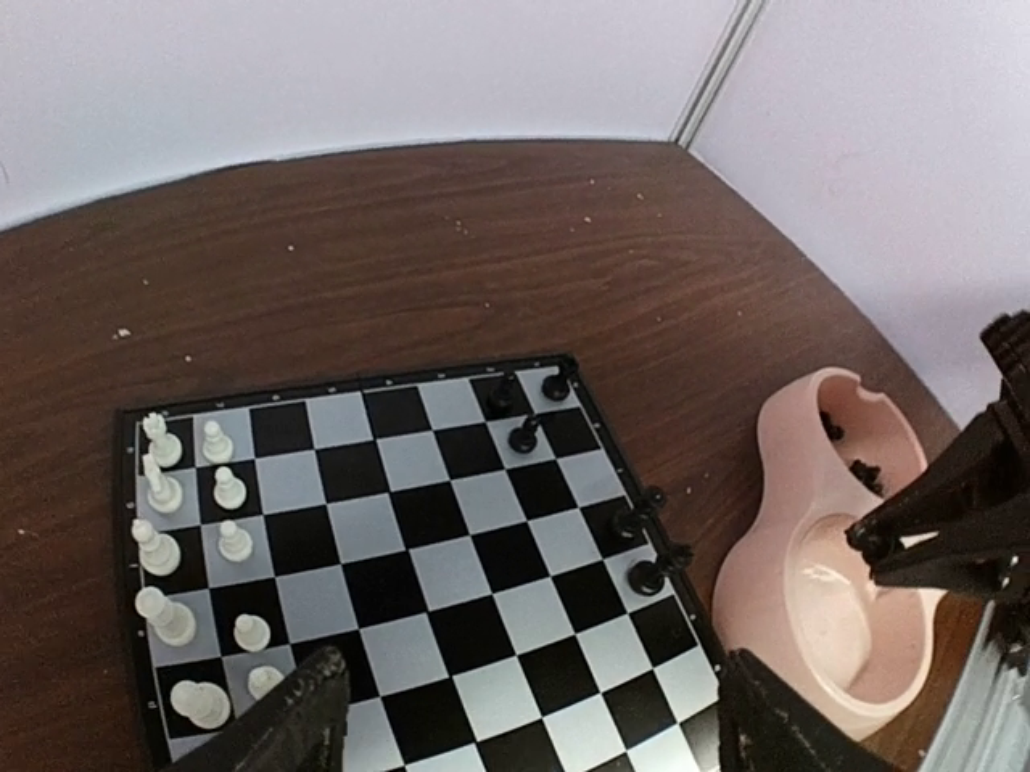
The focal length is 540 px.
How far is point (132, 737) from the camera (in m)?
0.161
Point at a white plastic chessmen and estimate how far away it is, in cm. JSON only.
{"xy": [169, 618], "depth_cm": 16.7}
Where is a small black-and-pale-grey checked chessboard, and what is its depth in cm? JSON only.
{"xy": [459, 562], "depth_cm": 25.0}
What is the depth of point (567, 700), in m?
0.222
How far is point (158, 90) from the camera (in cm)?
33.1
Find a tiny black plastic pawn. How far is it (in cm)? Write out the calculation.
Pixel: (556, 385)
Edges: (547, 397), (576, 365)
Size in the image = sqrt((576 - 547)^2 + (397 - 365)^2) = 43 px
Real size: about 2.7 cm
Distance = focal length * real size / size in the image = 540 * 2.7 / 43 = 33.9 cm
